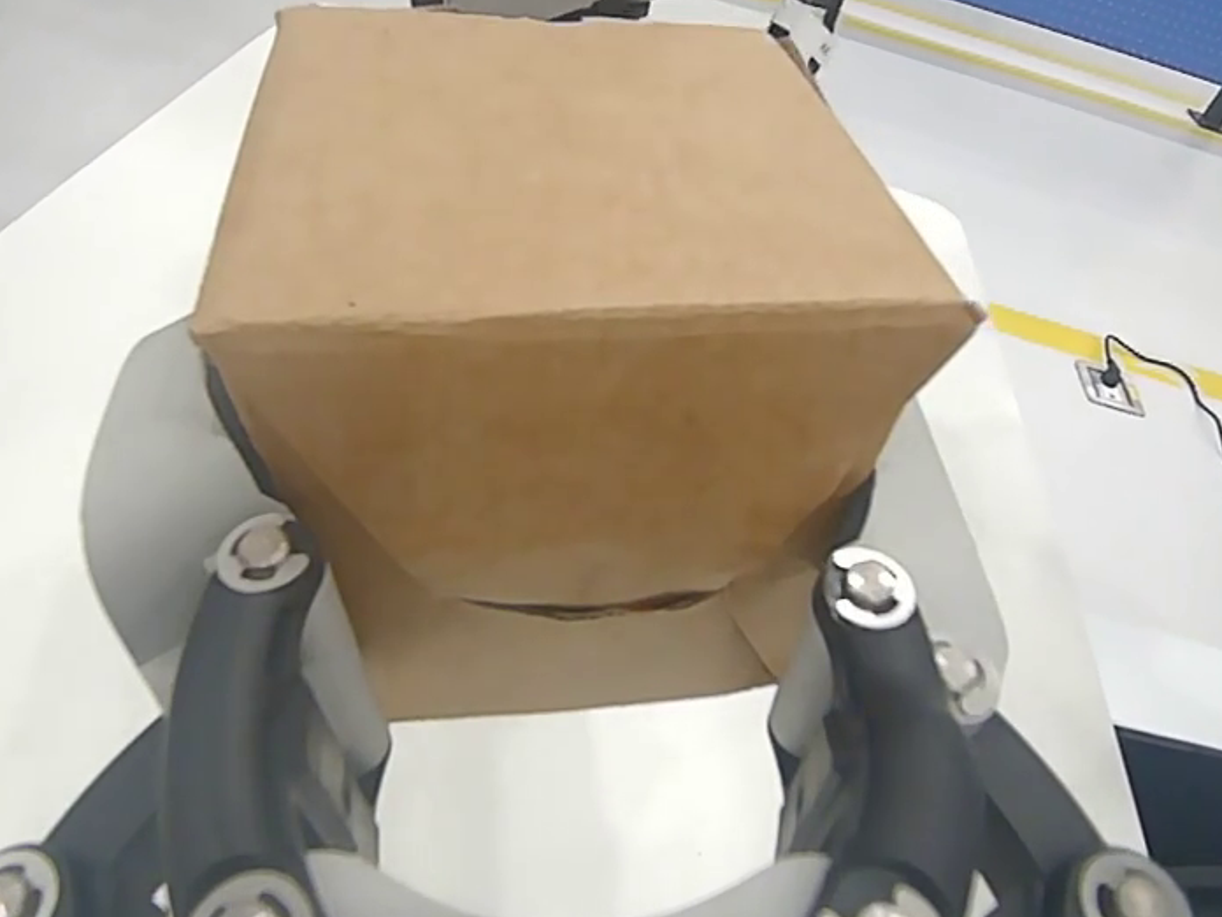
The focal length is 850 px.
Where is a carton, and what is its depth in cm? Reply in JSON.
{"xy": [559, 281], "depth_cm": 8.4}
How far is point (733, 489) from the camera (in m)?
0.10
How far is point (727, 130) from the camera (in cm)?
10.6
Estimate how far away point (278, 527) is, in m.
0.09
